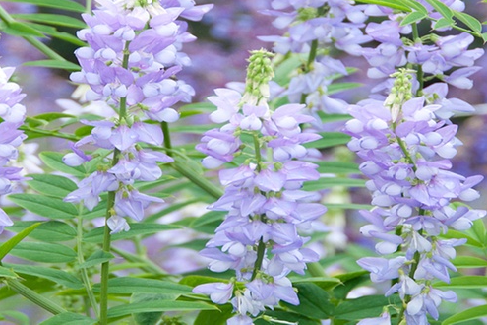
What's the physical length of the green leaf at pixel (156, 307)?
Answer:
That's around 5.0 cm.
